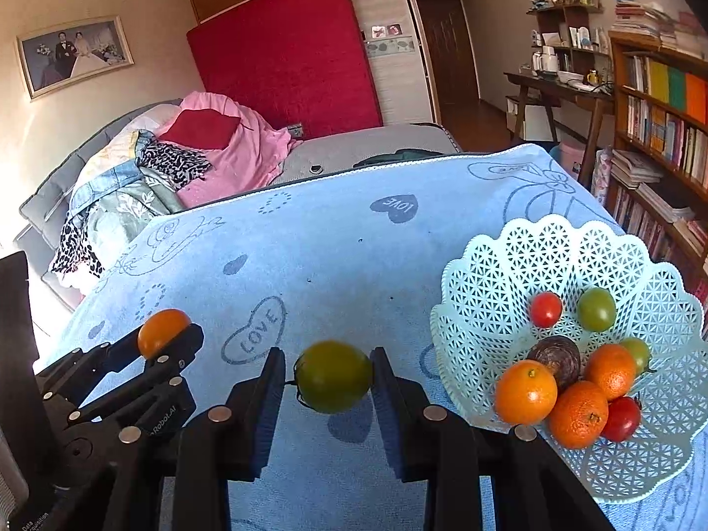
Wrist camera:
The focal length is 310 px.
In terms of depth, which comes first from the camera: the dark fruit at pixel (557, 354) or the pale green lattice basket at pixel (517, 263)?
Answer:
dark fruit
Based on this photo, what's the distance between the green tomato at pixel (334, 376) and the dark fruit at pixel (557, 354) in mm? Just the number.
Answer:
139
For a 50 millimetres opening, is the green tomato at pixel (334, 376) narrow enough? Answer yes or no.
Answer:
Yes
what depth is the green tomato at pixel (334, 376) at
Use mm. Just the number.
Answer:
108
